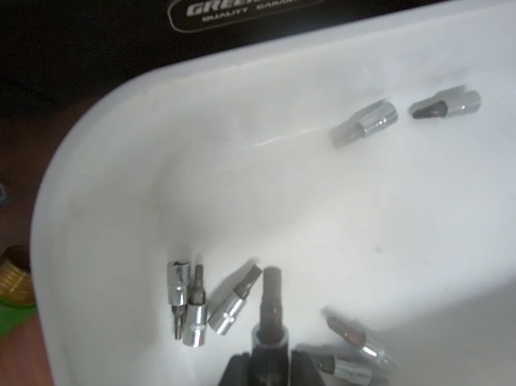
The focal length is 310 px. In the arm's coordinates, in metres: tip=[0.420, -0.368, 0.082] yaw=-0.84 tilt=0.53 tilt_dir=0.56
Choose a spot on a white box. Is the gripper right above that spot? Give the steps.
White box: pixel (433, 215)
Spot straight below the gripper: (273, 362)
Error right in the picture ≈ 0.092 m
Error up in the picture ≈ 0.040 m
Picture right, in the arm's axes = (cos(yaw), sin(yaw)) = (cos(-0.84), sin(-0.84)) = (0.667, -0.745)
Picture up, in the arm's axes = (-sin(yaw), cos(yaw)) = (0.745, 0.667)
Move = error right * picture right + error up * picture up = 0.092 * (0.667, -0.745) + 0.040 * (0.745, 0.667) = (0.091, -0.042) m
Goal = tip + move = (0.420, -0.368) + (0.091, -0.042) = (0.511, -0.410) m
Distance to move = sqrt(0.091^2 + (-0.042)^2) = 0.100 m
Lined up (within 0.02 m)? 0.100 >= 0.02, so no
